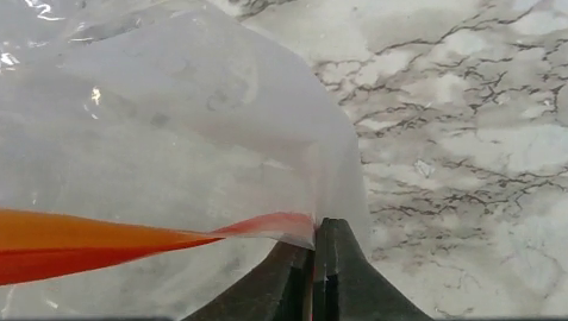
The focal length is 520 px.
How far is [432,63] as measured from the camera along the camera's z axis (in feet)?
0.911

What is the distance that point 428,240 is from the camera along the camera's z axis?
280mm

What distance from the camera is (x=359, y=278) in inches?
3.78

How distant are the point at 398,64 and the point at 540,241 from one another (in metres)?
0.123

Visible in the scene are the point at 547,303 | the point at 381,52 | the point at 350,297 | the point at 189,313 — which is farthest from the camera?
the point at 189,313

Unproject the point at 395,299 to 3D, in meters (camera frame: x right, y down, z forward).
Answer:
(0.019, 0.024, 0.087)

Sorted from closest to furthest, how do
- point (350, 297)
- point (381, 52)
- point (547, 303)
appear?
point (350, 297) → point (547, 303) → point (381, 52)

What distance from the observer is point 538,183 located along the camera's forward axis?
0.255m

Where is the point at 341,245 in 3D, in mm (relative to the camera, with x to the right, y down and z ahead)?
(13, 19, 117)

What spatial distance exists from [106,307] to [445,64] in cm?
27.3

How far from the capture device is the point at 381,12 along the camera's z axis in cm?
28.9

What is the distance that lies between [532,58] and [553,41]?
0.013 meters

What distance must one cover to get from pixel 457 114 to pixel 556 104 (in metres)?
0.050

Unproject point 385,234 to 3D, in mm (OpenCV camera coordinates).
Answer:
(58, 42, 290)

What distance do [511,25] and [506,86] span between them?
0.105 ft

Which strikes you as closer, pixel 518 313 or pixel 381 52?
pixel 518 313

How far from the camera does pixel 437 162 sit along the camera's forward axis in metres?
0.277

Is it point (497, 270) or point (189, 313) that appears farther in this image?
point (189, 313)

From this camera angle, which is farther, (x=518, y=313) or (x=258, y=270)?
(x=518, y=313)

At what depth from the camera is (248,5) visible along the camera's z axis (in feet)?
1.064

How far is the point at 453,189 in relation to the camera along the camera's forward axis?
0.274 m

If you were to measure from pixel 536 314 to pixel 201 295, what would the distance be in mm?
204

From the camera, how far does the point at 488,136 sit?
10.45 inches
